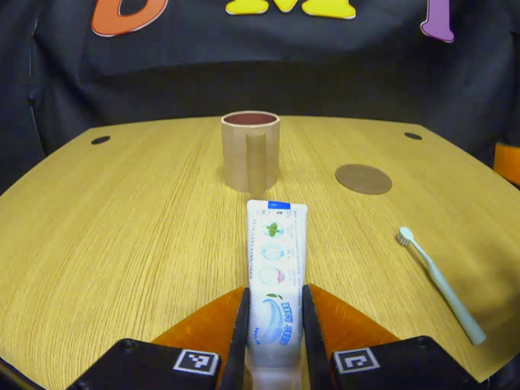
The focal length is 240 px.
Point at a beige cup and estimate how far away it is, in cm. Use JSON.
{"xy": [251, 127], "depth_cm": 27.5}
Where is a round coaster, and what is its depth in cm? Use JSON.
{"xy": [362, 178], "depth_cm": 39.3}
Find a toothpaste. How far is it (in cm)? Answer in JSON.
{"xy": [275, 218], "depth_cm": 14.1}
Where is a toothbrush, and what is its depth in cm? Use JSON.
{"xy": [406, 239], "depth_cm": 25.7}
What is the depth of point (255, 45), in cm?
57.0
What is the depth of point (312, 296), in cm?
12.3
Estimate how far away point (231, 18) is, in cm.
50.4
